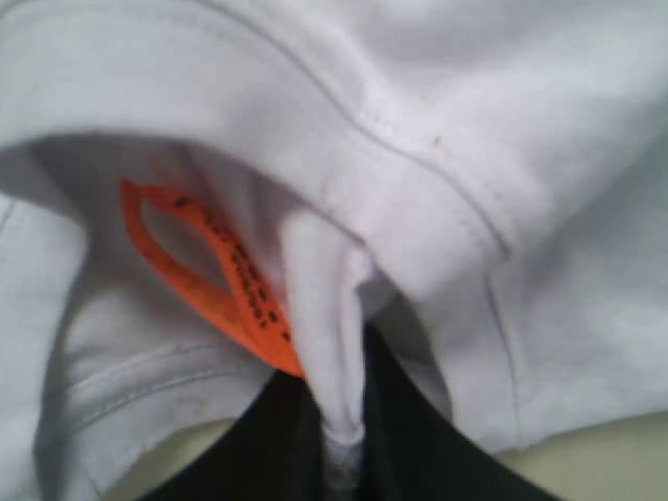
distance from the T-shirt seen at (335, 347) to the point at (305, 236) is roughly 2.3 cm
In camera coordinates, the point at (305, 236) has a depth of 10.4 cm.
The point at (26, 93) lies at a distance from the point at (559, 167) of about 10.3 cm.
